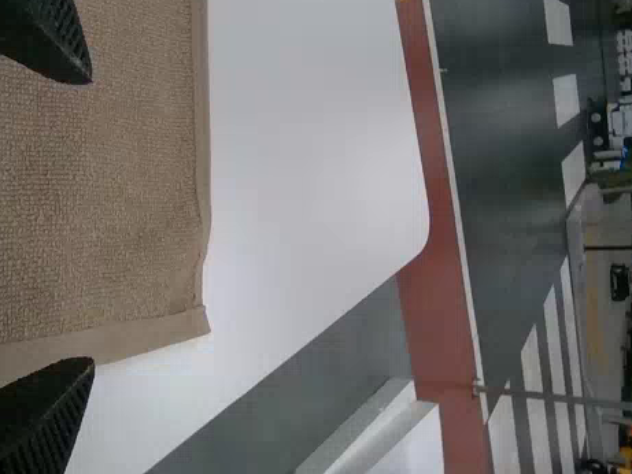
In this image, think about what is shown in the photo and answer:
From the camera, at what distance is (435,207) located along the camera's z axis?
2820 mm

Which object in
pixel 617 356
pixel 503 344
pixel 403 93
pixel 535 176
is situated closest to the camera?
pixel 403 93

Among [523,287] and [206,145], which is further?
[523,287]

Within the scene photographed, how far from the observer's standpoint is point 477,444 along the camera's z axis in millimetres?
3214

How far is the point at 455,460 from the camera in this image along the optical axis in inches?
114.03

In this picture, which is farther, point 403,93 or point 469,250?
point 469,250

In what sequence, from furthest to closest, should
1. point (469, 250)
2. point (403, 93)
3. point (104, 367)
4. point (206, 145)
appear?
point (469, 250)
point (403, 93)
point (206, 145)
point (104, 367)

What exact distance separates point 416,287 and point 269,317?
2290 mm

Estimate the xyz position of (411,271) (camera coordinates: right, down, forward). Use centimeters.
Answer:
(44.6, 16.1, 252.7)

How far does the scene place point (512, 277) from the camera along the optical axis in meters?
4.043

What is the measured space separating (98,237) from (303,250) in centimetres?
16.4

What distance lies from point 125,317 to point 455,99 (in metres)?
3.197

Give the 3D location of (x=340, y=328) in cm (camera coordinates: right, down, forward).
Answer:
(9.0, 33.0, 197.9)

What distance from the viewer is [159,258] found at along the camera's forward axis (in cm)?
25.7

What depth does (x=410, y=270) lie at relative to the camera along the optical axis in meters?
2.528

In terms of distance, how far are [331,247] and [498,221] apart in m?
3.674

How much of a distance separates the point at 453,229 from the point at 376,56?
2.653 metres

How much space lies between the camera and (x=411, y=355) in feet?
8.208

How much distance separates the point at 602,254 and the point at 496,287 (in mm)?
5177

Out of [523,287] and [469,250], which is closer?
[469,250]

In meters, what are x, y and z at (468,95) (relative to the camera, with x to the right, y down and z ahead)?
(0.962, -0.901, 3.395)

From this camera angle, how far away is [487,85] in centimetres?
376.6

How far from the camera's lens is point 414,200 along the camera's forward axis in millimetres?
532
